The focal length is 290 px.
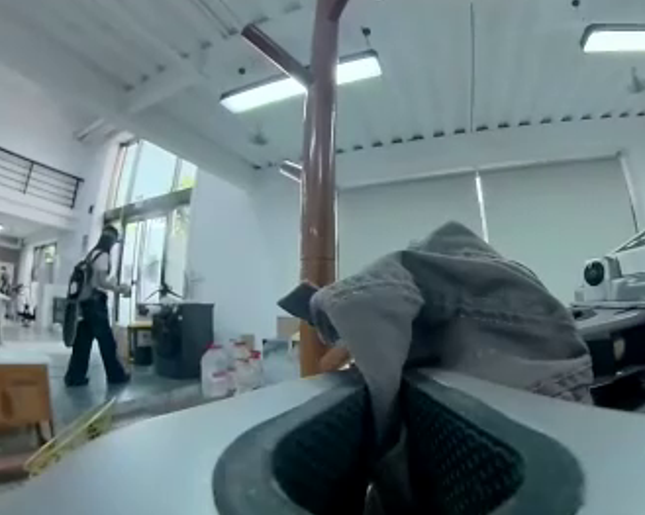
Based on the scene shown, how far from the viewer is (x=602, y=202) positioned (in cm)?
232.0

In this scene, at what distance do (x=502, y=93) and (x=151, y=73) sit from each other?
3060 millimetres

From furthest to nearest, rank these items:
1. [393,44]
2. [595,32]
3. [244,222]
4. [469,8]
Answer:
1. [244,222]
2. [393,44]
3. [469,8]
4. [595,32]

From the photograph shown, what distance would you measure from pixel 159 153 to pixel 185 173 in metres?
1.036

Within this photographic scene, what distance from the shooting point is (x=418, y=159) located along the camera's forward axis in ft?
10.149

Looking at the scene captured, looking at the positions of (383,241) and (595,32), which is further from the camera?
(383,241)

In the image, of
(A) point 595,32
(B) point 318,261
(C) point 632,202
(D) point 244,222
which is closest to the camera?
(B) point 318,261

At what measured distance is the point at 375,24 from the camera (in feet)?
5.209

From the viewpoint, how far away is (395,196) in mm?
3364

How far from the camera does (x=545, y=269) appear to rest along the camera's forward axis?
2.597m

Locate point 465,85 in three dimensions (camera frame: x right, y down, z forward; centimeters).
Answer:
(118.3, -148.8, 207.8)

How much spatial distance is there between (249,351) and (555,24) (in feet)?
13.363

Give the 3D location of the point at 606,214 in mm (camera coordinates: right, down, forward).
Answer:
(3074, -402, 2299)

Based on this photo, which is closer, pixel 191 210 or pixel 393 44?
pixel 393 44

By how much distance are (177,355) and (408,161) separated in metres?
3.387

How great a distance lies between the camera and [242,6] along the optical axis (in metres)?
1.513

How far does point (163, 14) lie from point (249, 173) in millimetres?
2417

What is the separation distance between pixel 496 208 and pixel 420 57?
1865 mm

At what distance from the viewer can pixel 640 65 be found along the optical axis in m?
1.287

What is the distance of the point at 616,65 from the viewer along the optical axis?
4.566ft

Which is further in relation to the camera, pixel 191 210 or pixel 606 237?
pixel 191 210

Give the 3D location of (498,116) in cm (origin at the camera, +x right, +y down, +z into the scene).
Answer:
(176.8, -144.7, 246.1)

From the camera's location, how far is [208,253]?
13.642 feet
